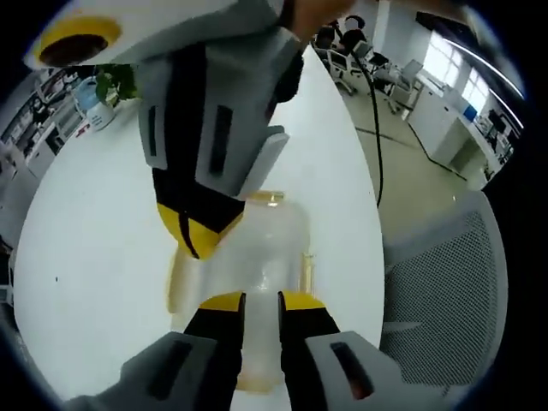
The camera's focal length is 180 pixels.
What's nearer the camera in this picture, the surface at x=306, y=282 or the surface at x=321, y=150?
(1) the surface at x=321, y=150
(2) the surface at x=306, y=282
(2)
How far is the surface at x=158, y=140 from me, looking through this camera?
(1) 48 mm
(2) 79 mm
(2)
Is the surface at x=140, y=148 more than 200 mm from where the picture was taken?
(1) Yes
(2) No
(1)
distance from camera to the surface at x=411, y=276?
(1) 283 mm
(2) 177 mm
(2)
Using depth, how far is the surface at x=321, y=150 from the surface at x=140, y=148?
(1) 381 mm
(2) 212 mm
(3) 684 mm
(1)
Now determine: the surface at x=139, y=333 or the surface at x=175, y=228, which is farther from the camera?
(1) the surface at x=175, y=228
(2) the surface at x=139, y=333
(2)
